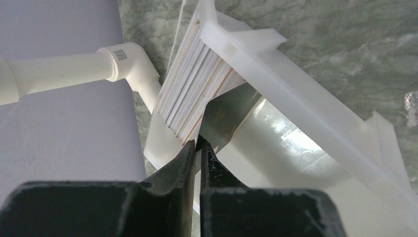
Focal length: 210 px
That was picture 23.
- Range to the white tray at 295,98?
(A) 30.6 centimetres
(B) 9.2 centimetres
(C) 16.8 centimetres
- B
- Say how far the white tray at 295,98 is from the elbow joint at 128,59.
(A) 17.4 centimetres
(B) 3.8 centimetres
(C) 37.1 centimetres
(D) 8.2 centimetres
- A
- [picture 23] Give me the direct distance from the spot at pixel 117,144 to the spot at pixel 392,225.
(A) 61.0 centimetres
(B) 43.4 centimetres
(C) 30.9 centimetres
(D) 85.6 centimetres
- C
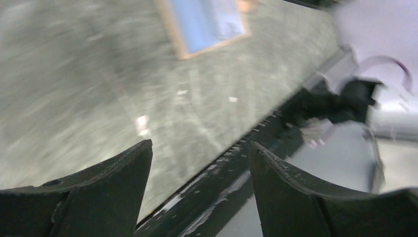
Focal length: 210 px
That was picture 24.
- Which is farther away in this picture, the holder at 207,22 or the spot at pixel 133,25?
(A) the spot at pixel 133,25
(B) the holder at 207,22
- B
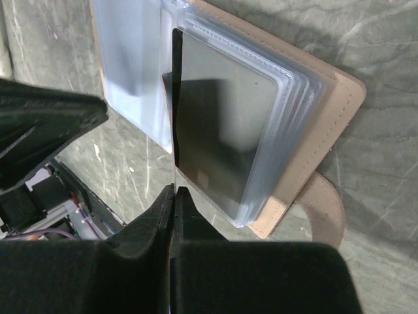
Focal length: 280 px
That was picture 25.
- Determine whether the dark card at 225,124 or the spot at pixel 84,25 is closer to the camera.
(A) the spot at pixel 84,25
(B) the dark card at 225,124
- B
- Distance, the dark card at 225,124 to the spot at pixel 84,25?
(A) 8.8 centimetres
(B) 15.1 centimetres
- B
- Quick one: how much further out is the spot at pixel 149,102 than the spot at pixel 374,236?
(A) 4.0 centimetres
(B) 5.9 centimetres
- B
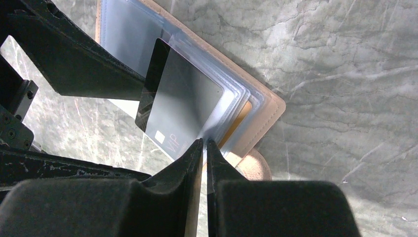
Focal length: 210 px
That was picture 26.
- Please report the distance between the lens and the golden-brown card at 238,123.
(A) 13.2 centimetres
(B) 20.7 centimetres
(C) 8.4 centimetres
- A
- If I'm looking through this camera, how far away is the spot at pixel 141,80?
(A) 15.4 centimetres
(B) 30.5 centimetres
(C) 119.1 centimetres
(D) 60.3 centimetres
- A
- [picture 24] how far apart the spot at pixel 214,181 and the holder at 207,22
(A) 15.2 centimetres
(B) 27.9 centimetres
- B
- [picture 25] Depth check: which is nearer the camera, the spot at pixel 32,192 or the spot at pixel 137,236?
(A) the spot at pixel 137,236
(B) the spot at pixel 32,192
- A
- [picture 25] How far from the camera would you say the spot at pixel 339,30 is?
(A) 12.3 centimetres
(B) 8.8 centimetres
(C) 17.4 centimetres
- B
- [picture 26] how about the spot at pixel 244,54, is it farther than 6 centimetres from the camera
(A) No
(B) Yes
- B
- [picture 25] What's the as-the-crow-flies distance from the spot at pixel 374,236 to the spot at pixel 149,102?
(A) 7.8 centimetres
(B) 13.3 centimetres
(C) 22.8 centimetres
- B
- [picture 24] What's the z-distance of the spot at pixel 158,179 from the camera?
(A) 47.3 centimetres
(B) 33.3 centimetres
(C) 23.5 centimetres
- B
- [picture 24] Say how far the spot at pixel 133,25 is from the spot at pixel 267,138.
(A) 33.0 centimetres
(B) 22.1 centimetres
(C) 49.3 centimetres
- A
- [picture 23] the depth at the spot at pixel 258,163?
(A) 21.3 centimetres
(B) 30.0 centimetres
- A
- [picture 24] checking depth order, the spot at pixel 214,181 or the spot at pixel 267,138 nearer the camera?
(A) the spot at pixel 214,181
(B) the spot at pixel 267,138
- A
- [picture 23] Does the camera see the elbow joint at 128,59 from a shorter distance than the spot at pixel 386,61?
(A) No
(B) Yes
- A
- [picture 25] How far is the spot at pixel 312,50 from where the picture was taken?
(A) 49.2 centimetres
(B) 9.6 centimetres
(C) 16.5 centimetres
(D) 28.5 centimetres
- B
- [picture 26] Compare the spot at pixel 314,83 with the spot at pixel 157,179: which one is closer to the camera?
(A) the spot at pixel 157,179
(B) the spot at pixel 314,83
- A
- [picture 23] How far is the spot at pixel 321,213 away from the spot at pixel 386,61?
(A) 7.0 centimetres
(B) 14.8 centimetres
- B
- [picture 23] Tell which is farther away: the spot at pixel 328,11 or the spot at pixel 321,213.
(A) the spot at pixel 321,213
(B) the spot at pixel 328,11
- B
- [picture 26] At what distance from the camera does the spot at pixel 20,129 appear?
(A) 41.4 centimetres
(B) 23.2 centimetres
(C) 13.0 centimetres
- C
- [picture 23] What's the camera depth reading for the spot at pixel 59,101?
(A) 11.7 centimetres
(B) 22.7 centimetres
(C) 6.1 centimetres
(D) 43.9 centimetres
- B
